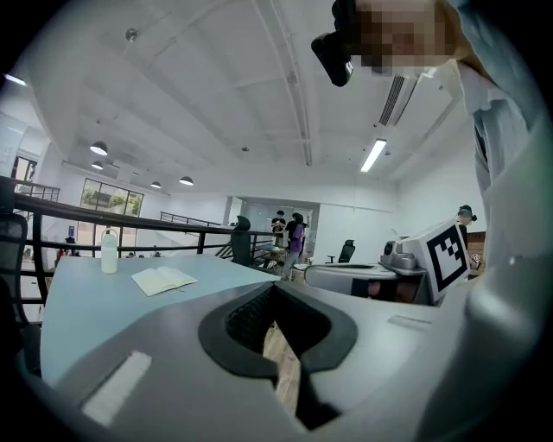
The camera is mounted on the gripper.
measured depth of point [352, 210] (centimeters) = 352
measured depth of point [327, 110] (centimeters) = 202
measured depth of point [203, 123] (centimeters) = 278
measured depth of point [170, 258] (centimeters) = 84
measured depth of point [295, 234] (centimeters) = 286
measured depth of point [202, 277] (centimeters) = 70
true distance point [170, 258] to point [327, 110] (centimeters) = 328
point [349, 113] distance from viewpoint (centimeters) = 191
